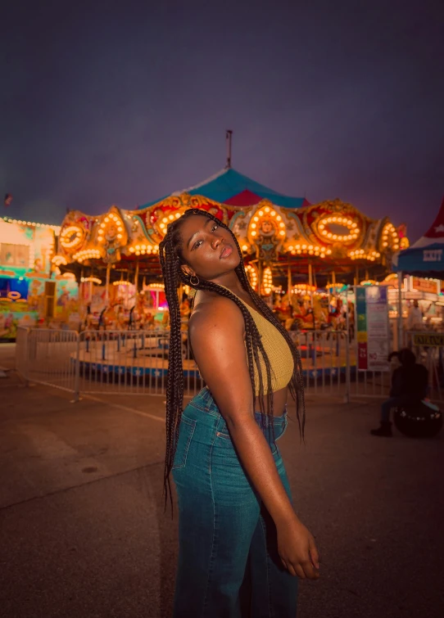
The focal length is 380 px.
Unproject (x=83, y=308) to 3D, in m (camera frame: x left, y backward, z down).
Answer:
(6.99, -19.34, -0.04)

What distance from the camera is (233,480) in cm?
123

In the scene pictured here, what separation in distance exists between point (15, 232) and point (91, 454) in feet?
82.0

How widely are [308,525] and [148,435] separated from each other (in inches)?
106

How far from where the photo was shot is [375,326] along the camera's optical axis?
7723 mm

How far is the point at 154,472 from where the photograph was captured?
3.81m

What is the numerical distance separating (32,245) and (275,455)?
1095 inches

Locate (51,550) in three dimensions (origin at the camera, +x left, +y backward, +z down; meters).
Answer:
(1.10, -2.48, 1.56)

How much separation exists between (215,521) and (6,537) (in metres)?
2.22

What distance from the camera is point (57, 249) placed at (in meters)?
16.4

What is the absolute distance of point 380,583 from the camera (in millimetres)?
2195

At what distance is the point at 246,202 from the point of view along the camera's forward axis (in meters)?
17.3

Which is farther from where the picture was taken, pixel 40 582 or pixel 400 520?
pixel 400 520

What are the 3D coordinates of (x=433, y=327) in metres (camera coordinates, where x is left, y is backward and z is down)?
(-7.78, -14.13, 0.66)

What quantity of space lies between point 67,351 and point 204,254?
7.62m

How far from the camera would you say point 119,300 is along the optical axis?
1678 centimetres

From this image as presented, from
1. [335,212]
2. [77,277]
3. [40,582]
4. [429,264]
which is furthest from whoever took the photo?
[77,277]

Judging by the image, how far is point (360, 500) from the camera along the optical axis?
3199mm

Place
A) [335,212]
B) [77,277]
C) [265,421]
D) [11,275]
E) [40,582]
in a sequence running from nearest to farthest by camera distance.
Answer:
[265,421]
[40,582]
[335,212]
[77,277]
[11,275]

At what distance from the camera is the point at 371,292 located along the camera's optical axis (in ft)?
25.3

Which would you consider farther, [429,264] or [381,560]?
[429,264]

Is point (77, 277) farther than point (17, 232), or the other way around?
point (17, 232)

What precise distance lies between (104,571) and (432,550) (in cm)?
207
